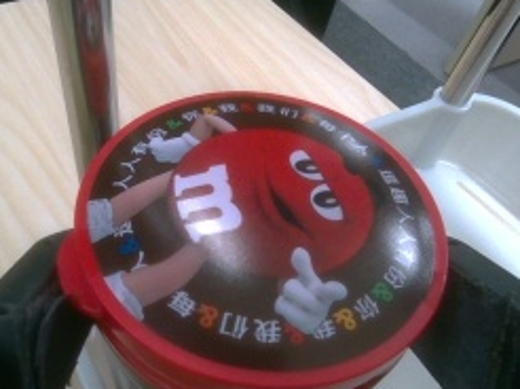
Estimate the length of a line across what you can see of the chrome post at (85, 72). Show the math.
True size ≈ 1.1 cm
Endpoints: (60, 74), (115, 71)
Apparent size = sqrt((115 - 60)^2 + (74 - 71)^2) = 55 px
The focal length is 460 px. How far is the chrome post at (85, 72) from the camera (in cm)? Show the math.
Depth = focal length * true size / apparent size = 460 * 1.1 / 55 = 9.2 cm
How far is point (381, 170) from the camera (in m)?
0.074
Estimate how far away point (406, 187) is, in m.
0.073
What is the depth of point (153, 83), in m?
0.311
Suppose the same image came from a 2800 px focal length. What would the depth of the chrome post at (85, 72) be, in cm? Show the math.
Depth = focal length * true size / apparent size = 2800 * 1.1 / 55 = 56.0 cm
